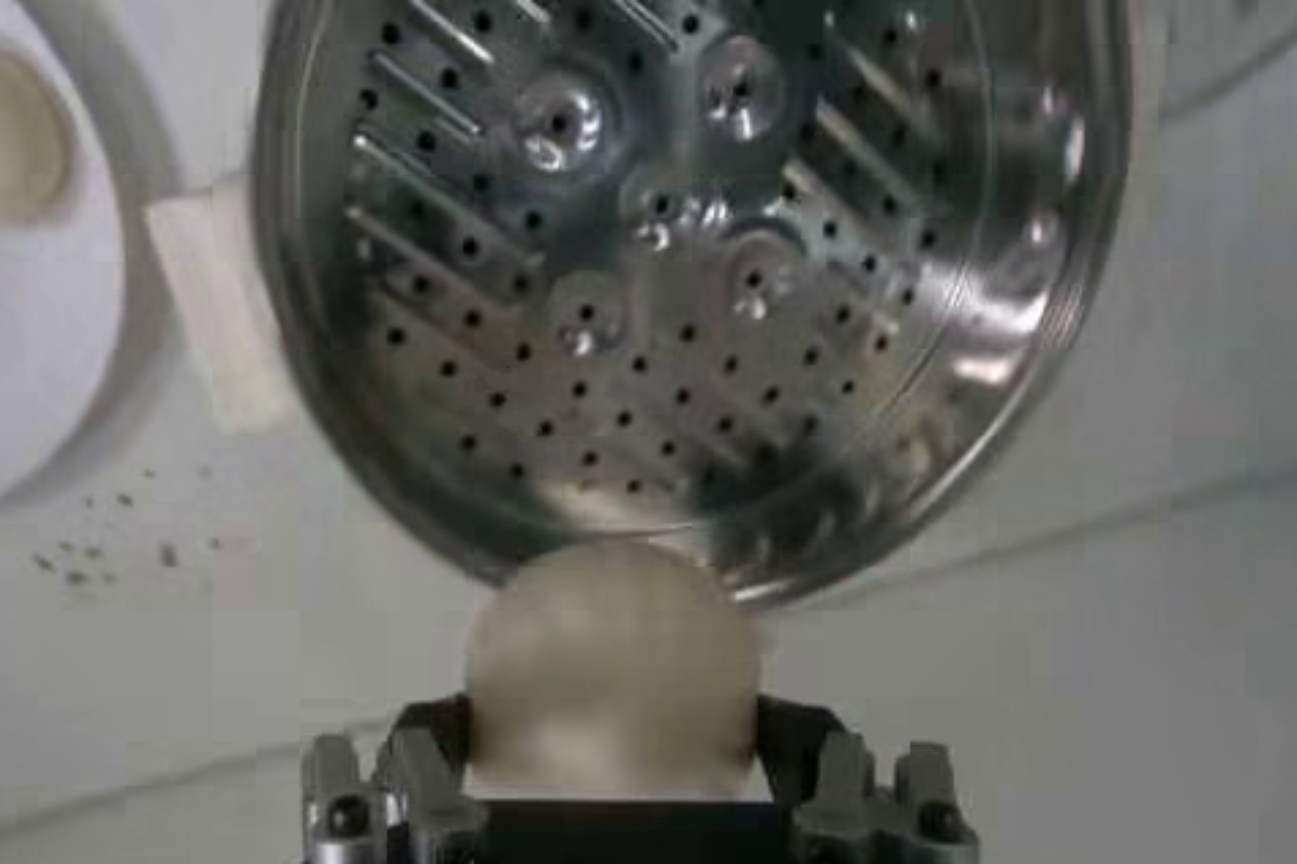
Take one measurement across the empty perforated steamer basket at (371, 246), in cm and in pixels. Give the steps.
Actual span: about 29.6 cm
Edges: (273, 302), (1091, 302)
Span in pixels = 1091 - 273 = 818 px
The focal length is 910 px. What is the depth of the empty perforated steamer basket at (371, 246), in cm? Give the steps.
Depth = focal length * actual span / span in pixels = 910 * 29.6 / 818 = 32.9 cm
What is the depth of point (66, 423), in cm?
47.3
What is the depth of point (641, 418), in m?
0.401
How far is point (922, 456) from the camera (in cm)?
35.9
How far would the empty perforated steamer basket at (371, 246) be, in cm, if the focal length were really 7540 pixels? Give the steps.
Depth = focal length * actual span / span in pixels = 7540 * 29.6 / 818 = 272.8 cm
